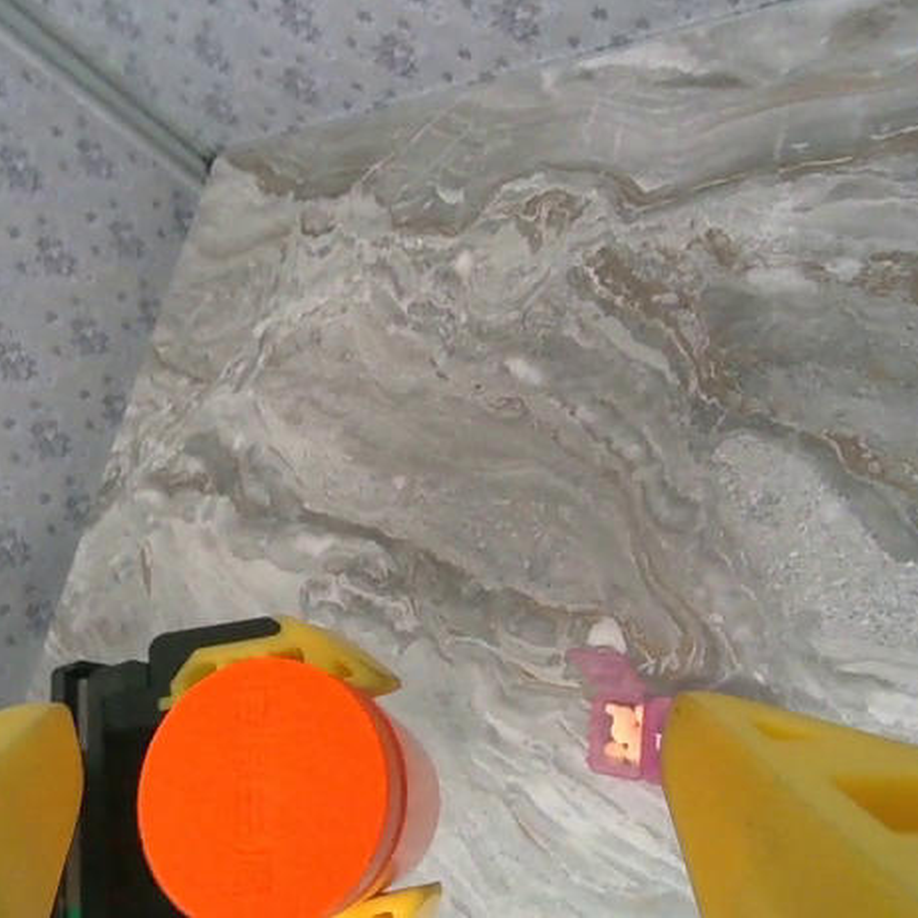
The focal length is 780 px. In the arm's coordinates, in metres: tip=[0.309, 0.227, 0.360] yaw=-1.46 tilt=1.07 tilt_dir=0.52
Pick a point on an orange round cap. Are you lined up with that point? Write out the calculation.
Orange round cap: pixel (273, 767)
Where the gripper would land, going straight down: (837, 815)
Gap right in the picture ≈ -0.052 m
Gap up in the picture ≈ 0.003 m
Picture right, in the arm's axes = (cos(yaw), sin(yaw)) = (cos(-1.46), sin(-1.46)) = (0.111, -0.994)
Picture up, in the arm's axes = (-sin(yaw), cos(yaw)) = (0.994, 0.111)
Move = gap right * picture right + gap up * picture up = -0.052 * (0.111, -0.994) + 0.003 * (0.994, 0.111) = (-0.003, 0.052) m
Goal = tip + move = (0.309, 0.227) + (-0.003, 0.052) = (0.306, 0.279) m
Distance to move = sqrt((-0.003)^2 + 0.052^2) = 0.052 m
Lined up (within 0.02 m)? 0.052 >= 0.02, so no
